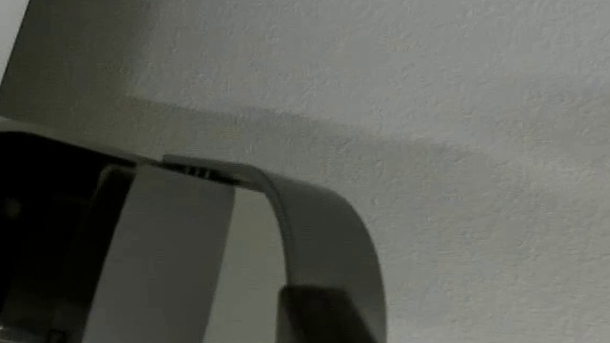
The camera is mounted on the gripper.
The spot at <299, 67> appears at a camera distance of 74 cm.
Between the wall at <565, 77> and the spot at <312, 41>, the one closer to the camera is the wall at <565, 77>.
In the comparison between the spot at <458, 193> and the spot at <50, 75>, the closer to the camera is the spot at <458, 193>.
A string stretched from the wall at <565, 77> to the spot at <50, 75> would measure 55 cm.
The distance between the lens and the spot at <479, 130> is 66 cm.
